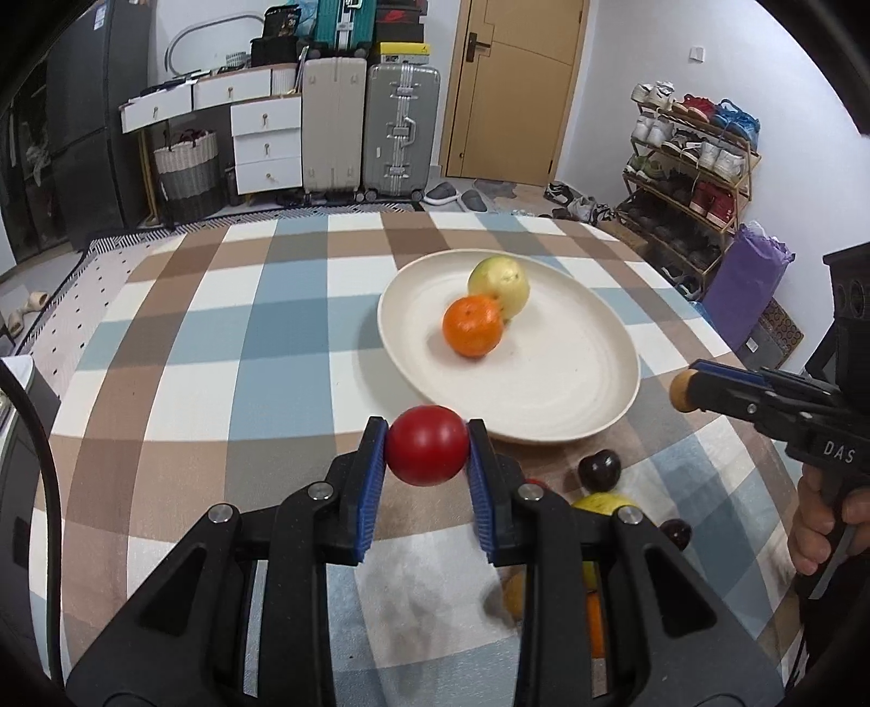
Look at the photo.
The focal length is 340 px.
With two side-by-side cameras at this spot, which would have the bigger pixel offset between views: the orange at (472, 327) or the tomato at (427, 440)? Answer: the tomato
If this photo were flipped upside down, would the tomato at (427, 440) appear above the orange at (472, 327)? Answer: yes
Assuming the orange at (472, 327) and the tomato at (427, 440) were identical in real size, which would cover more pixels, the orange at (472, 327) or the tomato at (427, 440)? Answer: the tomato
